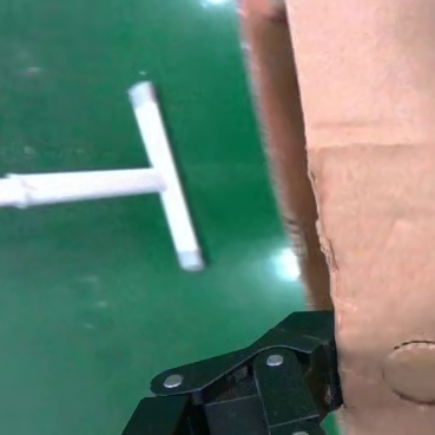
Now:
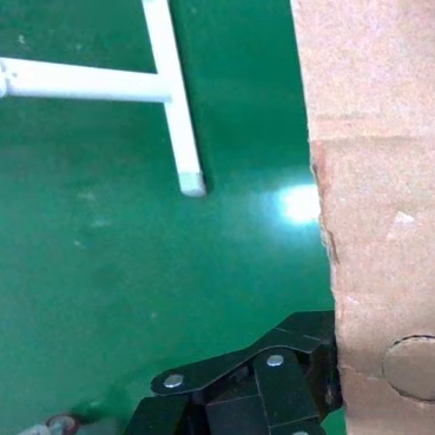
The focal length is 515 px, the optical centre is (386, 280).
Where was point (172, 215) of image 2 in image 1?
[174, 290]
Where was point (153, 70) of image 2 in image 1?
[148, 164]
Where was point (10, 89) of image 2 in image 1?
[30, 200]
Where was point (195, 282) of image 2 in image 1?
[200, 349]
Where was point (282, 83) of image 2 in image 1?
[262, 162]
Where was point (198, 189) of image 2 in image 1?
[197, 264]
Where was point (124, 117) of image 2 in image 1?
[124, 207]
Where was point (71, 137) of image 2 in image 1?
[77, 230]
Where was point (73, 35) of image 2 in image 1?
[74, 142]
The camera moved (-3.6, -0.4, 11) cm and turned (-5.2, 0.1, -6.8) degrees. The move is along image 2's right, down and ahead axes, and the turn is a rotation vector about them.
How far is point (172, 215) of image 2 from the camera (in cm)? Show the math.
In image 1: (174, 290)
Lens distortion: small
Corrected for the turn = (174, 290) rotated by (5.2, -0.1, 6.8) degrees = (175, 218)
Parallax in x = 175 - 172 = 3 px, too small to triangulate
Estimated depth ≈ 134.1 cm
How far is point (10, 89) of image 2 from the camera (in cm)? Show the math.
In image 1: (30, 200)
Lens distortion: too large to triangulate
Estimated depth ≈ 83.0 cm
